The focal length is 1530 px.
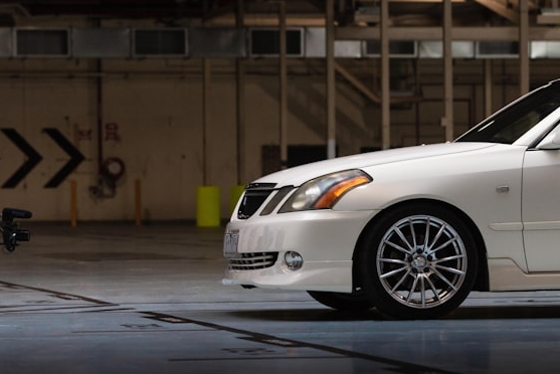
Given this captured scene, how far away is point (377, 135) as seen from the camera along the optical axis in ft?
117

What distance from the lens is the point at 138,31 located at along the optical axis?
3105 cm

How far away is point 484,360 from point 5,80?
92.7 feet

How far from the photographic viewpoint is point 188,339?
26.7ft

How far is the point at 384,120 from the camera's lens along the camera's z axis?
80.7 feet

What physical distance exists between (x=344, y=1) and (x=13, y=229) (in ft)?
62.7

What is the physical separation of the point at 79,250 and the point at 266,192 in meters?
10.3

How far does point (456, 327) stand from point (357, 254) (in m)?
0.75

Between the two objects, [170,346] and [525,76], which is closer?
[170,346]

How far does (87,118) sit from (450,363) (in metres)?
28.1

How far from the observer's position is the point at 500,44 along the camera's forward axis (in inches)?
1269

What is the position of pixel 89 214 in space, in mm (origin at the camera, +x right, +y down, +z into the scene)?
(-4272, 623, 34319)

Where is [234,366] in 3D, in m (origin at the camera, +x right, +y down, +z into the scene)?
(-0.20, 0.81, 6.93)

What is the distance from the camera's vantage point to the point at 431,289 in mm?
9194

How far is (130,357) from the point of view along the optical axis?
731cm

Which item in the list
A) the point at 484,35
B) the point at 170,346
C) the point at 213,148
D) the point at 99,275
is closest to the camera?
the point at 170,346

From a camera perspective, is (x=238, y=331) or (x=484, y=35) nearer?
(x=238, y=331)

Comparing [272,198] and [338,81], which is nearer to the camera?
[272,198]

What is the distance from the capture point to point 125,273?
14.4 m

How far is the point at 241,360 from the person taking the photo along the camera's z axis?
7.17m

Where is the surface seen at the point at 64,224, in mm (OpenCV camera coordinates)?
(-4484, 787, 31796)

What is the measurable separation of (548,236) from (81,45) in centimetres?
2235

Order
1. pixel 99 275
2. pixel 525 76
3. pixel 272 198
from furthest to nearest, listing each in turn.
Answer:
1. pixel 525 76
2. pixel 99 275
3. pixel 272 198
